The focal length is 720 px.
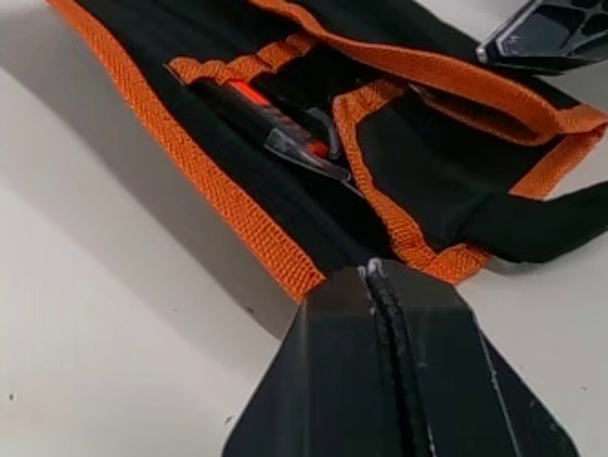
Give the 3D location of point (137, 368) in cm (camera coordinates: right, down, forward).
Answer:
(-3.6, 3.0, 15.8)

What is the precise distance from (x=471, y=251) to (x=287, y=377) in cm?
13.8

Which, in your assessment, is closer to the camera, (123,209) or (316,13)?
(123,209)

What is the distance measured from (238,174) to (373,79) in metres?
0.068

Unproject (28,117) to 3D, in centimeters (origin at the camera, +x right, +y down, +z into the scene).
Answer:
(-8.0, -3.2, 20.9)

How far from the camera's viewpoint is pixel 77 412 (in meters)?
0.148

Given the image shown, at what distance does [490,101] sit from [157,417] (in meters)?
0.134

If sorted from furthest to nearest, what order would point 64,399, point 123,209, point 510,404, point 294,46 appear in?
1. point 294,46
2. point 123,209
3. point 64,399
4. point 510,404

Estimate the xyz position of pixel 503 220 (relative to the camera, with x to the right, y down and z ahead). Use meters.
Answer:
(0.056, -0.002, 0.201)

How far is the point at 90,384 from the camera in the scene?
153 millimetres

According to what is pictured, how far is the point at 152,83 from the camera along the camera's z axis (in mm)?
199

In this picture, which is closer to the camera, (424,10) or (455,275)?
(455,275)

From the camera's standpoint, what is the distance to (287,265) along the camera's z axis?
17.0cm

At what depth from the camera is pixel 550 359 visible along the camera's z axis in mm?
178

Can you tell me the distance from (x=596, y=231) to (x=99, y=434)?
14.4 cm

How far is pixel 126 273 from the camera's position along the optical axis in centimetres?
17.5

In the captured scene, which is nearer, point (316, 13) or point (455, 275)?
point (455, 275)

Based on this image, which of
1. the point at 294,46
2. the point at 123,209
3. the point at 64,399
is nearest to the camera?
the point at 64,399

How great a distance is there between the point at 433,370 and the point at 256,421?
18mm

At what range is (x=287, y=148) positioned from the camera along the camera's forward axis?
20.0 cm

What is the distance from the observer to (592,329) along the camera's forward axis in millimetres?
186

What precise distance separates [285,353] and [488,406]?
2.0cm

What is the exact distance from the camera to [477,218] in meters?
0.200
